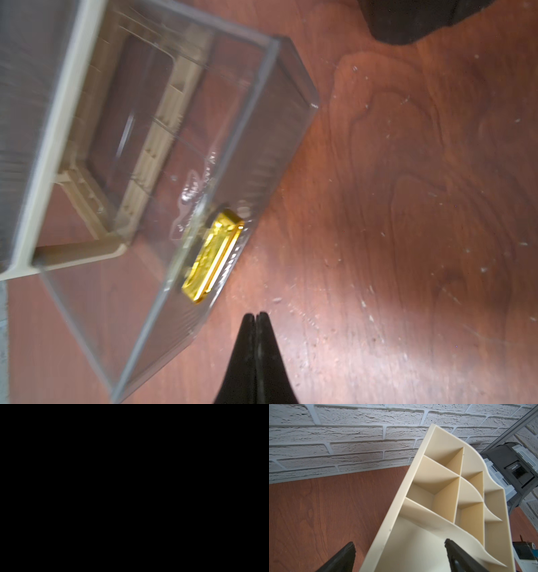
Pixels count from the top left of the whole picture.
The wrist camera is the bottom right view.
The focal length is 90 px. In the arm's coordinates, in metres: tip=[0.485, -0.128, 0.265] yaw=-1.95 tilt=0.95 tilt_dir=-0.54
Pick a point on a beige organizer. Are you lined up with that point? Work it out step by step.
Beige organizer: pixel (436, 474)
Where the gripper would land if lowered straight down: (385, 542)
Error right in the picture ≈ 0.050 m
Error up in the picture ≈ 0.081 m
Picture right, in the arm's axes = (cos(yaw), sin(yaw)) = (cos(-1.95), sin(-1.95)) = (-0.370, -0.929)
Picture up, in the arm's axes = (-sin(yaw), cos(yaw)) = (0.929, -0.370)
Move = error right · picture right + error up · picture up = 0.050 · (-0.370, -0.929) + 0.081 · (0.929, -0.370) = (0.057, -0.076) m
Goal = tip + move = (0.485, -0.128) + (0.057, -0.076) = (0.542, -0.204) m
Length of the move = √(0.057² + (-0.076)²) = 0.095 m
Lined up (within 0.02 m)? 0.095 ≥ 0.02, so no
